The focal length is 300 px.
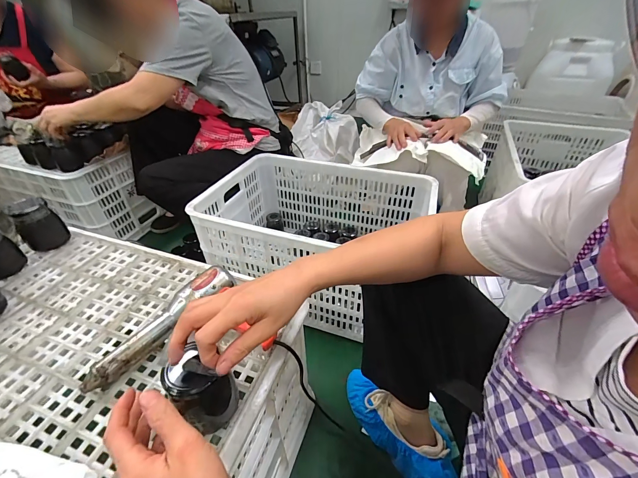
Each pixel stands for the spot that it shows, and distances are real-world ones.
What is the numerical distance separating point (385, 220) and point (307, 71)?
82.81 inches

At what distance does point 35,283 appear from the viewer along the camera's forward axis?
1.717 ft

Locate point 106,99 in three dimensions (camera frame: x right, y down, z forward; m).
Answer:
(-0.600, -0.395, 0.838)

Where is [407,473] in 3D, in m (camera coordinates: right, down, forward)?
(0.169, 0.446, 0.564)

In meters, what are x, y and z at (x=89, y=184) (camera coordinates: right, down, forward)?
(-0.768, -0.182, 0.992)

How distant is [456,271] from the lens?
384 millimetres

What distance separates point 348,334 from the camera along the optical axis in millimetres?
829

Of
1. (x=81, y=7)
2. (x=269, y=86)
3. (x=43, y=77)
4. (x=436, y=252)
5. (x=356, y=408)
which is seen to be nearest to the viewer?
(x=436, y=252)

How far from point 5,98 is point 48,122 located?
534 millimetres

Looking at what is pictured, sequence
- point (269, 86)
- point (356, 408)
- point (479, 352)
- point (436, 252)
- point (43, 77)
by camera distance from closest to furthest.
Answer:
point (436, 252), point (479, 352), point (356, 408), point (43, 77), point (269, 86)

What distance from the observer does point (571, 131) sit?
1.240 meters

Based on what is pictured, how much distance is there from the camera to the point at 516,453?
0.200m

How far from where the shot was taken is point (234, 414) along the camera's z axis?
0.343 meters

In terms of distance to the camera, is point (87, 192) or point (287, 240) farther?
point (87, 192)

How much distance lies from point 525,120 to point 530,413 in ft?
4.757

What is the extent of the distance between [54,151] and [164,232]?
1.407ft

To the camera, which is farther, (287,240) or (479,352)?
(287,240)

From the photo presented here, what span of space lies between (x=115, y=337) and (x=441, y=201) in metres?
0.994

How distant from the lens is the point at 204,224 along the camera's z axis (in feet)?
2.483

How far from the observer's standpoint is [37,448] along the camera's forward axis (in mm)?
314

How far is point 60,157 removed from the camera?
0.942 metres

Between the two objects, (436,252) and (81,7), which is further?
(81,7)

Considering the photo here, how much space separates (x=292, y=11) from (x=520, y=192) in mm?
2245
